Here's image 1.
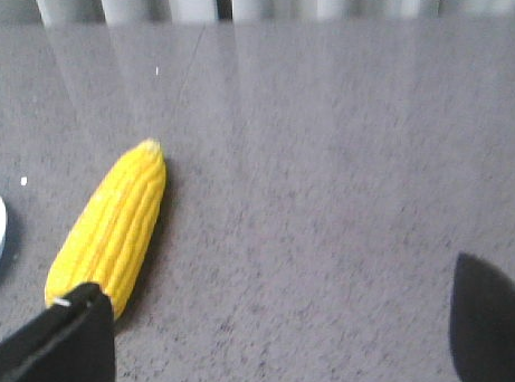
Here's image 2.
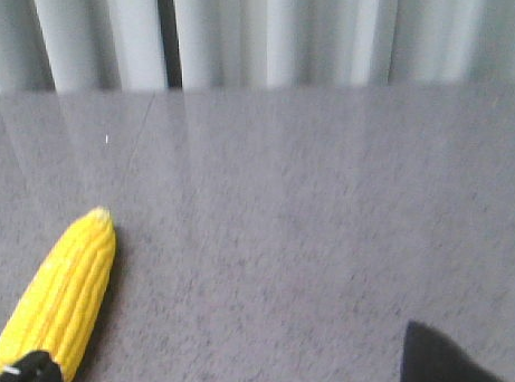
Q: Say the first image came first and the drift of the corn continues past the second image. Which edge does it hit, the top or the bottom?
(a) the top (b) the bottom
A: b
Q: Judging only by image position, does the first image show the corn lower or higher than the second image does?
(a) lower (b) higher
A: b
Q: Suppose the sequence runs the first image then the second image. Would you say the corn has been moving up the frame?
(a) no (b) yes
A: a
